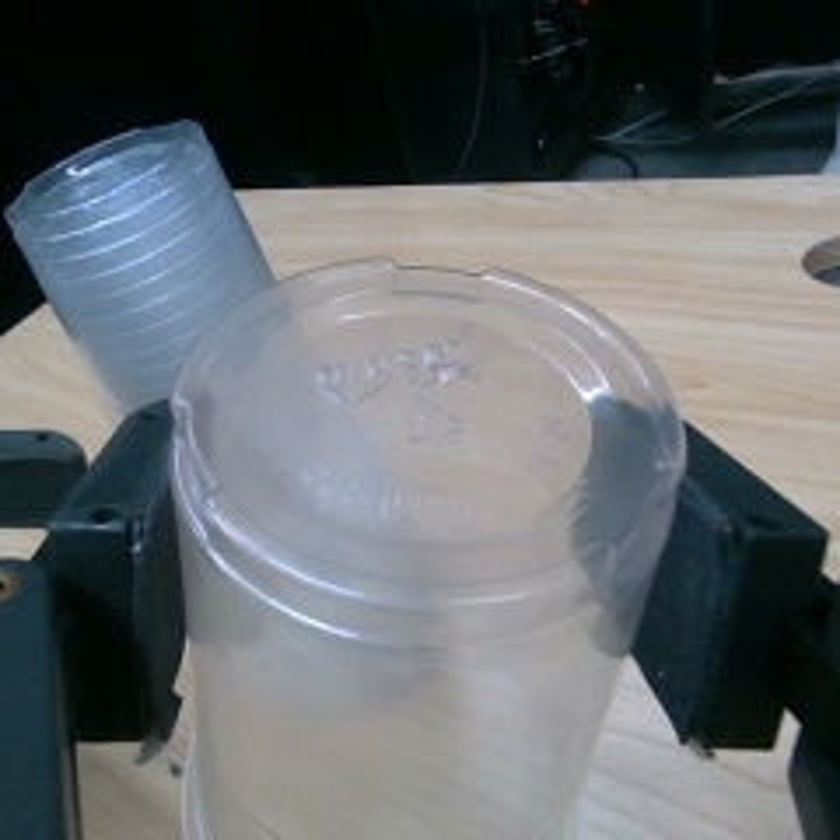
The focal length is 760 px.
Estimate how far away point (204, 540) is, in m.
0.07
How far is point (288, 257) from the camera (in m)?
0.55
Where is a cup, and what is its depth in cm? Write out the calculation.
Position in the image: (428, 435)
Edge pixels: (183, 551), (659, 551)
Size in the image = 659 - 183 = 476 px
True size ≈ 4.6 cm
Depth = focal length * true size / size in the image = 760 * 4.6 / 476 = 7.3 cm
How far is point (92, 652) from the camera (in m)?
0.07
